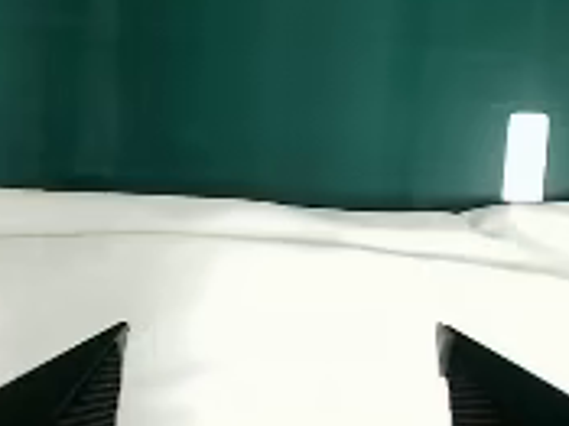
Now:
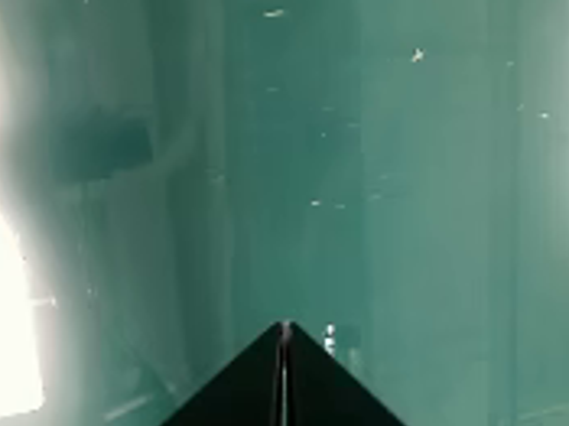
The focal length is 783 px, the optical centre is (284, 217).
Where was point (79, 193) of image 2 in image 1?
out of view
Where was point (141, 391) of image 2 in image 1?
out of view
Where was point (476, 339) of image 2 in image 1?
out of view
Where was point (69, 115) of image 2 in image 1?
out of view
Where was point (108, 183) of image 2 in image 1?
out of view
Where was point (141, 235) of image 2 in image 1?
out of view
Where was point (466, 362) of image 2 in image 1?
out of view
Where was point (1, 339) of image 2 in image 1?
out of view
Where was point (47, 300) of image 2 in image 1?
out of view
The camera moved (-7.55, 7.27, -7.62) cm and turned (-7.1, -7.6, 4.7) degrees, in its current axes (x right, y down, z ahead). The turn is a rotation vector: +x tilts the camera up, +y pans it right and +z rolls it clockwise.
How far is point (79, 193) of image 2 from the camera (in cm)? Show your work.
Match in image 1: out of view, so can't triangulate
Depth ~ 35.6 cm
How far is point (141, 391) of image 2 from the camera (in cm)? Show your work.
Match in image 1: out of view, so can't triangulate
Depth ~ 38.8 cm
